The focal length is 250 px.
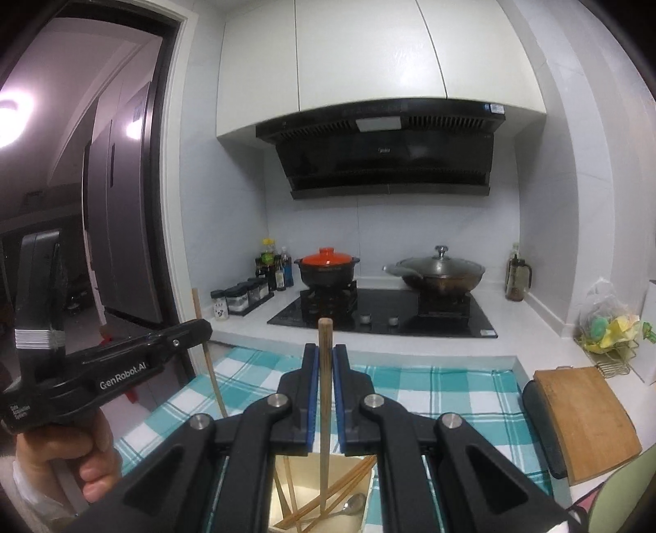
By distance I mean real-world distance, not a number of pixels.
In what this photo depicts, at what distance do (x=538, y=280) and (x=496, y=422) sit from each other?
650 mm

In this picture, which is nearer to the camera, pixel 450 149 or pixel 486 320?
pixel 486 320

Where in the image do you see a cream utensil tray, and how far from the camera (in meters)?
(365, 487), 0.229 meters

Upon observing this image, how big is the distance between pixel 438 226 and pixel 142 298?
1336mm

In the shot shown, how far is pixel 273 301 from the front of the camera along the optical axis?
1.073m

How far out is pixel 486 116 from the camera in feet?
1.764

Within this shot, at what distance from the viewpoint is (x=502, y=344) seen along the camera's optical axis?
567mm

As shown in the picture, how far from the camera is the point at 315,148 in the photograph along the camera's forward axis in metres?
0.905

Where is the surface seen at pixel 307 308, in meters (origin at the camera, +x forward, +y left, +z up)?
(0.924, 0.060, -0.090)

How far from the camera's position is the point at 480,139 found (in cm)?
68.6

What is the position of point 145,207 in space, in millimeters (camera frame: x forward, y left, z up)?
(689, 622, 267)

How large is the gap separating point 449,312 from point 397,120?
0.679 m

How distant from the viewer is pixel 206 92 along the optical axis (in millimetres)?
719

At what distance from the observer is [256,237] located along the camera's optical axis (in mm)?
1184

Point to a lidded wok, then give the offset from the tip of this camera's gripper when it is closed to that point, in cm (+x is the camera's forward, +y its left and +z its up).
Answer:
(441, 273), offset (58.4, -35.9, 6.9)

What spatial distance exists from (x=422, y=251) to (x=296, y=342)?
2.345 feet

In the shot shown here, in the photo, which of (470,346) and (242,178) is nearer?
(470,346)

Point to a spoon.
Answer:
(353,503)

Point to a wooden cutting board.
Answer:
(586, 418)

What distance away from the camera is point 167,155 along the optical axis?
2.081 feet

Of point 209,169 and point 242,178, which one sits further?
point 242,178
